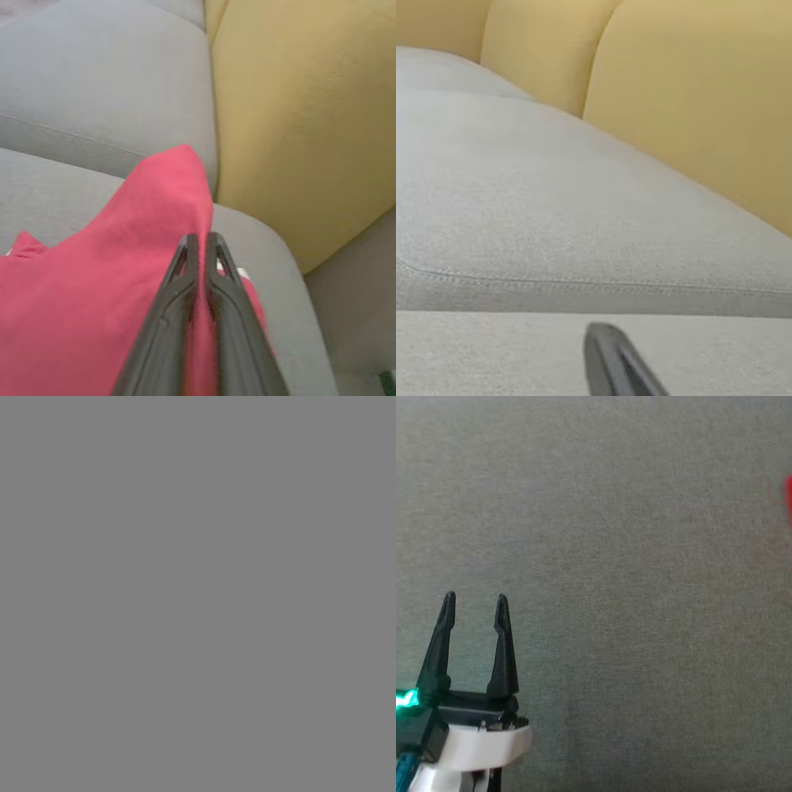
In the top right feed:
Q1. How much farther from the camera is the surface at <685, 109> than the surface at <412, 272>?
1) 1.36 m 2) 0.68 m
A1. 2

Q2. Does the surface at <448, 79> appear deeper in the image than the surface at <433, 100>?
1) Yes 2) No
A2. 1

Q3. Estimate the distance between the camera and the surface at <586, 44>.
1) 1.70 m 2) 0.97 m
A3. 1

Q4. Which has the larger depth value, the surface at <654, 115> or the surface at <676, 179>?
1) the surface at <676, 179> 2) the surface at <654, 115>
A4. 2

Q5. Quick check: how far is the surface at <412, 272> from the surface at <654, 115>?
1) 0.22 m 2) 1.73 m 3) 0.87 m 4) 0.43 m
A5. 3

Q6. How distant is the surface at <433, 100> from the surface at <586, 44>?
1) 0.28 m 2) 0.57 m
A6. 2

